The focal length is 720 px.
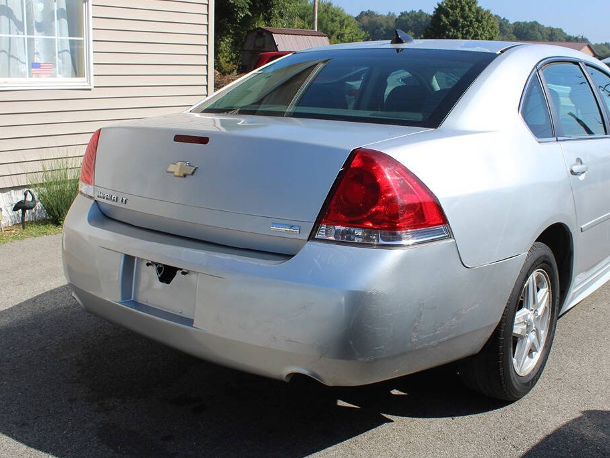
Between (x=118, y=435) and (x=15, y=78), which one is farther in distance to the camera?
(x=15, y=78)

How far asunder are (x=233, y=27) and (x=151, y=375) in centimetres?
3046

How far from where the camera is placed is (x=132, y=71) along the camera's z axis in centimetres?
814

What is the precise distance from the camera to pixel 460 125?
9.83ft

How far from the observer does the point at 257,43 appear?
1090 inches

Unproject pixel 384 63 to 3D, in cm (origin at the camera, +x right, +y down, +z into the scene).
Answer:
(40, -85, 364)

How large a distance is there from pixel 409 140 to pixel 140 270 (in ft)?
3.97

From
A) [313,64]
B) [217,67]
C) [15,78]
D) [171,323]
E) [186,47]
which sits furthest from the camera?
[217,67]

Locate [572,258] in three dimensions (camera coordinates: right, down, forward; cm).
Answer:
(137, 15, 361)

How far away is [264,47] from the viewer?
27.0 meters

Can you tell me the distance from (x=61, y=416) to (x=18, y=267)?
2.61 metres

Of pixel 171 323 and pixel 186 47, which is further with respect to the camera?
pixel 186 47

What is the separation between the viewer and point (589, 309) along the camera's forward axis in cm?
472

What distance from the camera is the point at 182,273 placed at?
2.82 m

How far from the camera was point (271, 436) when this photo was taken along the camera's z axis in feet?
10.1

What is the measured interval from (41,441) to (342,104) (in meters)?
1.95

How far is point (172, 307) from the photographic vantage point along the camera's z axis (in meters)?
2.86

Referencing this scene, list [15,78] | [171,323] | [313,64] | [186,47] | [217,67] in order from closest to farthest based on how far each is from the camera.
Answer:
[171,323]
[313,64]
[15,78]
[186,47]
[217,67]

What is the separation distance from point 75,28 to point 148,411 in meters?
5.42

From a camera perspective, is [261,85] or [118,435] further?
[261,85]

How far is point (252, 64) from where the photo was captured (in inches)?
1110

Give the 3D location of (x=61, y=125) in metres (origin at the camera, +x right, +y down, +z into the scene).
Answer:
(-2.47, -1.05, 7.42)

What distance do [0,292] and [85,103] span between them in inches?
128
